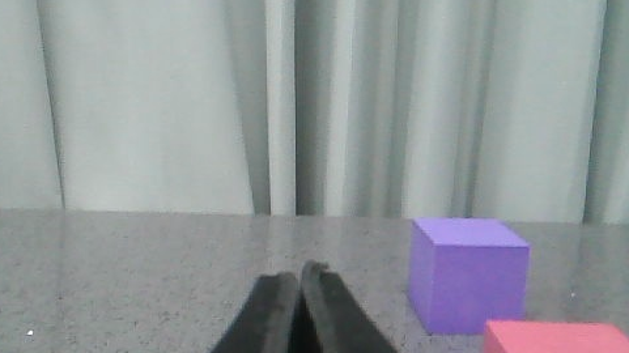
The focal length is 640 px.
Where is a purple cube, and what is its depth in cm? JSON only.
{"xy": [468, 273], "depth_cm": 40.8}
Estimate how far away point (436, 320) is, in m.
0.414
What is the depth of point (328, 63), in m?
0.680
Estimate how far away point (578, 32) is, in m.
0.651
